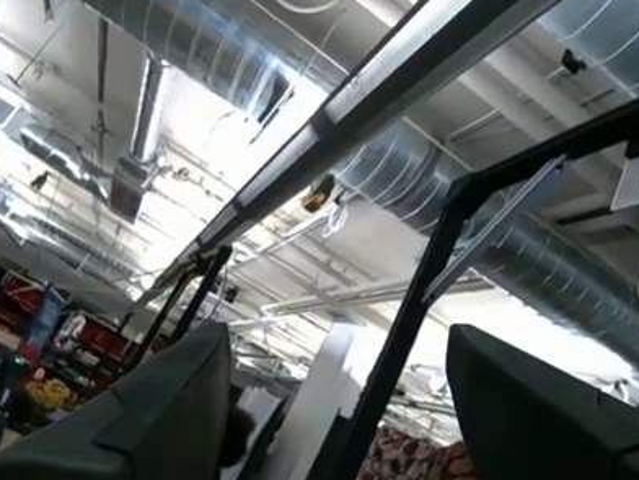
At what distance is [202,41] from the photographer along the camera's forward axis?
236.6cm

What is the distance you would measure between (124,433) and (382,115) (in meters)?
1.703

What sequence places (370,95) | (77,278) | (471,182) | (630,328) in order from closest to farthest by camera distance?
(471,182) → (370,95) → (630,328) → (77,278)

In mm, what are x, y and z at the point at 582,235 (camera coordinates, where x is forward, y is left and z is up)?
(3076, -1502, 21)

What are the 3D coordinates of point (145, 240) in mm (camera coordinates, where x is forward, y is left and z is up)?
(5601, 1871, -10)

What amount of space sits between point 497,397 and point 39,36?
4426 millimetres

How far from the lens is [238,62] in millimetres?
2415

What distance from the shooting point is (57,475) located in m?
0.041

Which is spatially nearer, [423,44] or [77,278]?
[423,44]

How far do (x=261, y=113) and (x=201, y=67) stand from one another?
0.362 metres

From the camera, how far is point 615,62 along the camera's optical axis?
4.826 ft

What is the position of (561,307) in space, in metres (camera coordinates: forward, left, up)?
(3.063, -1.383, -0.390)

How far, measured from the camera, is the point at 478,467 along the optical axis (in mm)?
93

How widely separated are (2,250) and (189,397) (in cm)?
626.2

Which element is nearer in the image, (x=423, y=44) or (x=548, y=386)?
(x=548, y=386)

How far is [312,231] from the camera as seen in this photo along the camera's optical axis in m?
4.543

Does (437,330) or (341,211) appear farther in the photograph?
(437,330)

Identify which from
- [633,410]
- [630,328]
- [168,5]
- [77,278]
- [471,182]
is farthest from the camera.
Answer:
[77,278]

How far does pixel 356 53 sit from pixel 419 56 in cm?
108.2

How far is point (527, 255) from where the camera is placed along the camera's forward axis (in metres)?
2.925

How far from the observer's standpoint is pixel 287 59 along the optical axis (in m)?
2.361

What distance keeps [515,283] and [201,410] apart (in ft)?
10.365

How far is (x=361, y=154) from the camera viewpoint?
103.57 inches
